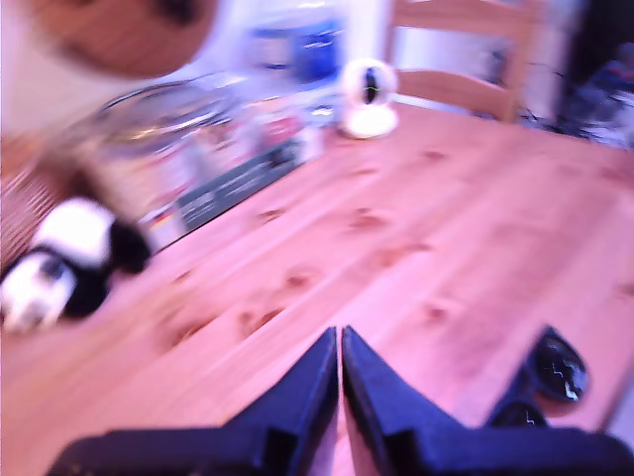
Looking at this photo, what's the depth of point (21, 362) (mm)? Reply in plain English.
Point (21, 362) has a depth from the camera of 431 millimetres.

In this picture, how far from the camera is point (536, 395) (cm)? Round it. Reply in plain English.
Looking through the camera, point (536, 395) is about 35 centimetres away.

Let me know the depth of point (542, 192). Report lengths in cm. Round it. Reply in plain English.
The estimated depth of point (542, 192) from the camera is 57 centimetres.

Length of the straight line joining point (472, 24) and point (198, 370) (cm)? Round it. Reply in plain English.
As the crow flies, point (472, 24) to point (198, 370) is 77 centimetres.

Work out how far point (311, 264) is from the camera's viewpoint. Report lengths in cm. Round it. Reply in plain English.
The estimated depth of point (311, 264) from the camera is 50 centimetres.

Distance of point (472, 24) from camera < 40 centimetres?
no

